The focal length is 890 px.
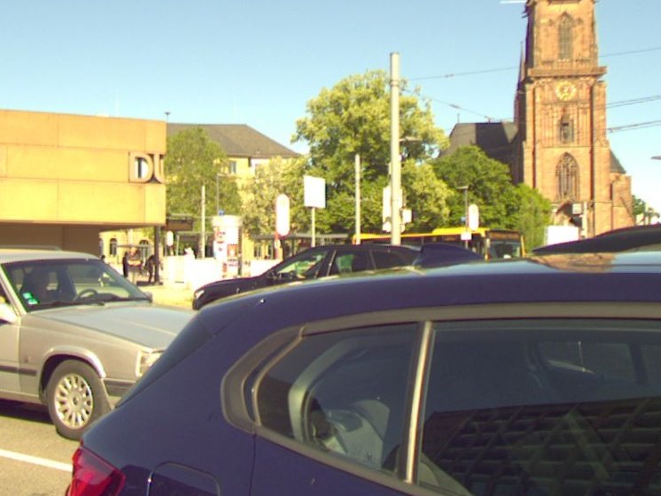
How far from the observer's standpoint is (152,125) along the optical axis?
39.9 m

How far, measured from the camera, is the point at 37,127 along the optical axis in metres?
37.2

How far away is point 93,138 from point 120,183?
2.29 m

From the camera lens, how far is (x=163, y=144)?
132 ft

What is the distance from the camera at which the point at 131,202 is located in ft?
129

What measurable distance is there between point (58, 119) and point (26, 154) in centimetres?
216

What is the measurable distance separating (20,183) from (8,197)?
79 cm

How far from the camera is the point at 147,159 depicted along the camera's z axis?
39.9 m

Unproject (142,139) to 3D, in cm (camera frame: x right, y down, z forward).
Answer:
(-857, -484, 3970)

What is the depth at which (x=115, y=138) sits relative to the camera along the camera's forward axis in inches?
1533

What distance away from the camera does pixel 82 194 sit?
3817 cm

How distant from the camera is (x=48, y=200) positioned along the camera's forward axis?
123ft

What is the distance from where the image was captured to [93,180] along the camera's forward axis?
126 feet

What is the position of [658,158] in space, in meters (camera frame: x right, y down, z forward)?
(10.79, -2.95, 31.69)

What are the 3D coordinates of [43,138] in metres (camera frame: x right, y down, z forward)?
(-12.47, -4.66, 37.30)

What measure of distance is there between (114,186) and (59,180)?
8.21 ft

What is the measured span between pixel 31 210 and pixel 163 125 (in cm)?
727
